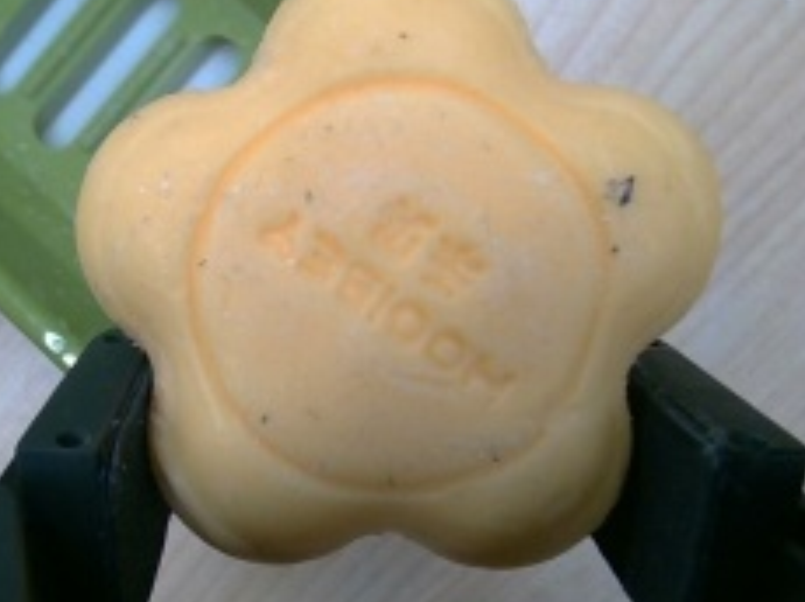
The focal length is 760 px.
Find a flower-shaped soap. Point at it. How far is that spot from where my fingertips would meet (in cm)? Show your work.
Where the fingertips would meet: at (362, 377), depth: about 11.2 cm
Flower-shaped soap: at (400, 229), depth: about 5.7 cm
Ahead = object depth - fingertip depth = 5.7 - 11.2 = -5.5 cm
Right of the fingertips: about -0.2 cm
Down from the fingertips: about -1.2 cm
Distance = sqrt(ahead^2 + right^2 + down^2) = sqrt((-5.5)^2 + (-0.2)^2 + (-1.2)^2) = 5.6 cm
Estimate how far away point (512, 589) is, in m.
0.171
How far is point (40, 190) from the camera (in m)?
0.156
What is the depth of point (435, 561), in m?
0.172
